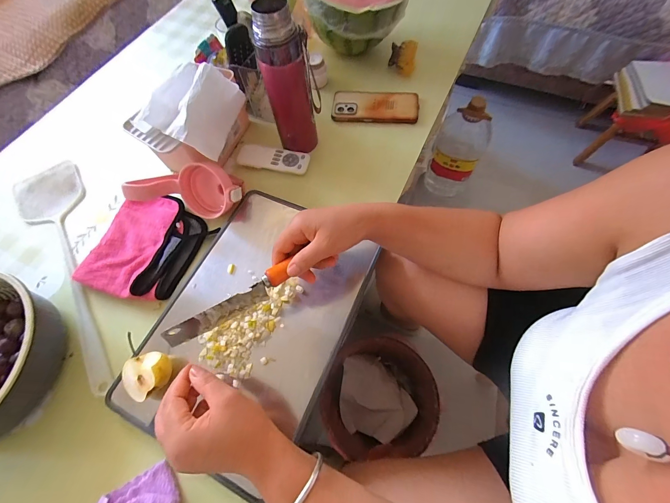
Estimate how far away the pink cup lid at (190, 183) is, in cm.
44.8
